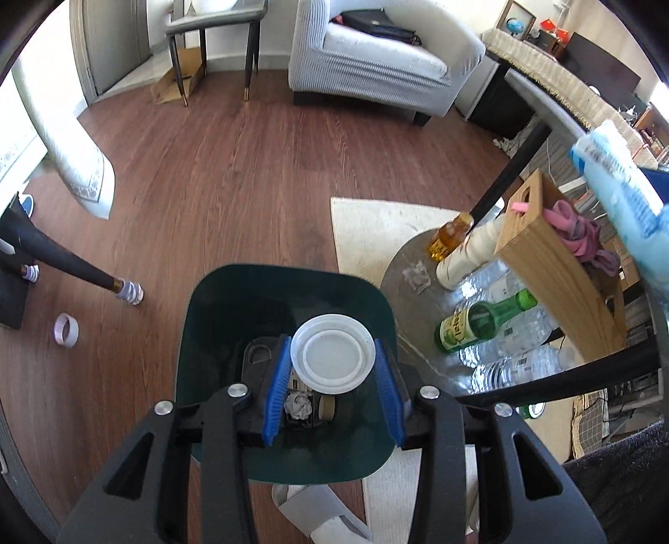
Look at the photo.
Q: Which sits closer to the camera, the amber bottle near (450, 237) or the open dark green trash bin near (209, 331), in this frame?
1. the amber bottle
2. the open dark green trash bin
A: 2. the open dark green trash bin
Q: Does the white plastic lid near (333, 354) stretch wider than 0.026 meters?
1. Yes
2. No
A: 1. Yes
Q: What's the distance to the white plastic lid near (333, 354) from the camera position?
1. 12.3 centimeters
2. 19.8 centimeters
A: 1. 12.3 centimeters
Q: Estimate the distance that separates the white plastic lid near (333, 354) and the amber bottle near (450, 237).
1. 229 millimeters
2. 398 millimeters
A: 2. 398 millimeters
